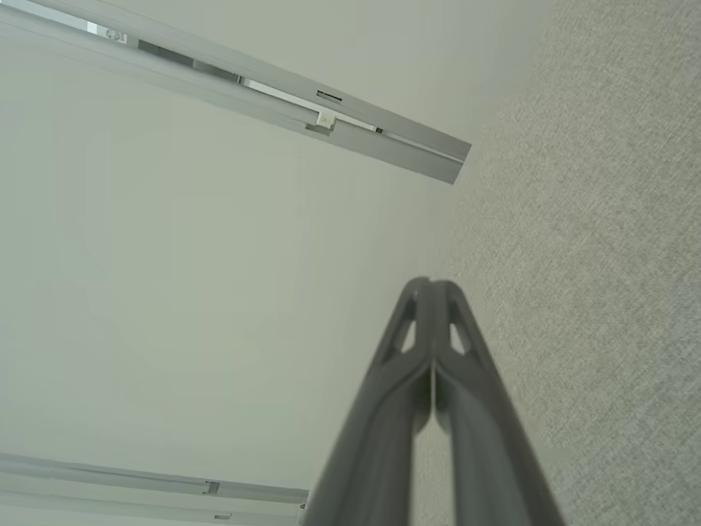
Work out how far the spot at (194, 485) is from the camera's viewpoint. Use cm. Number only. 125.2
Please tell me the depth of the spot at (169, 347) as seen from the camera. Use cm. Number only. 98.3
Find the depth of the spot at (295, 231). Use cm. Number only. 82.6
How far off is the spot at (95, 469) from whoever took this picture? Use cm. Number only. 121.2
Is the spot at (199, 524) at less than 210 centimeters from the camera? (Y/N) Y
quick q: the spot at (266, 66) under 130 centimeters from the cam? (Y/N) Y
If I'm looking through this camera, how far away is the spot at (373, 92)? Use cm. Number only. 68.7
